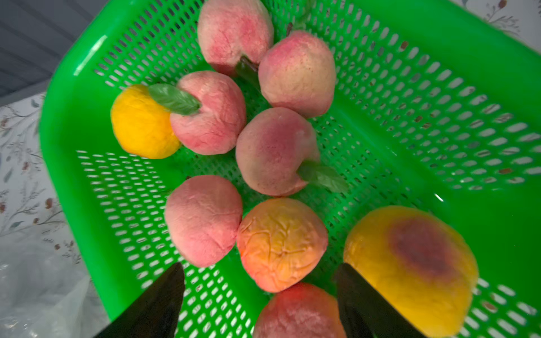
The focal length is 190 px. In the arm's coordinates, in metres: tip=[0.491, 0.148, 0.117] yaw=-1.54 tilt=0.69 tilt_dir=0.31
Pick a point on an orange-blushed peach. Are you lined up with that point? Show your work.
Orange-blushed peach: pixel (281, 243)
Going straight down, the gripper lands at: (273, 257)
Gap right in the picture ≈ 0.004 m
Gap up in the picture ≈ 0.008 m
Picture right, in the arm's axes = (cos(yaw), sin(yaw)) = (cos(-1.54), sin(-1.54)) = (0.031, -1.000)
Picture up, in the arm's axes = (-sin(yaw), cos(yaw)) = (1.000, 0.031)
Move = gap right × picture right + gap up × picture up = 0.004 × (0.031, -1.000) + 0.008 × (1.000, 0.031) = (0.008, -0.004) m
New position = tip + move = (0.491, 0.148) + (0.008, -0.004) = (0.499, 0.144) m
Length of the move = √(0.008² + (-0.004)²) = 0.009 m
Lined up (within 0.02 m)? 0.009 < 0.02, so yes
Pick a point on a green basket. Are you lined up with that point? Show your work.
Green basket: pixel (439, 73)
Going straight down, the gripper lands at: (273, 257)
Gap right in the picture ≈ 0.105 m
Gap up in the picture ≈ 0.107 m
Picture right, in the arm's axes = (cos(yaw), sin(yaw)) = (cos(-1.54), sin(-1.54)) = (0.031, -1.000)
Picture up, in the arm's axes = (-sin(yaw), cos(yaw)) = (1.000, 0.031)
Move = gap right × picture right + gap up × picture up = 0.105 × (0.031, -1.000) + 0.107 × (1.000, 0.031) = (0.110, -0.102) m
New position = tip + move = (0.491, 0.148) + (0.110, -0.102) = (0.601, 0.046) m
Length of the move = √(0.110² + (-0.102)²) = 0.150 m
Lined up (within 0.02 m)? 0.150 ≥ 0.02, so no
